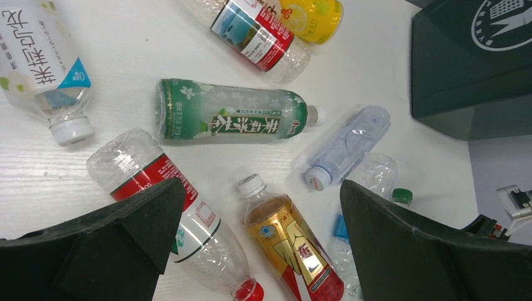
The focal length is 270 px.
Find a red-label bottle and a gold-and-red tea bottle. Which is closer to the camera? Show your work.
Red-label bottle: pixel (143, 179), depth: about 23.9 cm
Gold-and-red tea bottle: pixel (292, 251), depth: about 30.3 cm
Compare the depths: 23.9 < 30.3
Answer: red-label bottle
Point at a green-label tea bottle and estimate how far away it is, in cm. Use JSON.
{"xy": [232, 118], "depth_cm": 29.5}
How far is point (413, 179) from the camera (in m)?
0.543
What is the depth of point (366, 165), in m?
0.425
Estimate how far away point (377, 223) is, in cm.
9.8
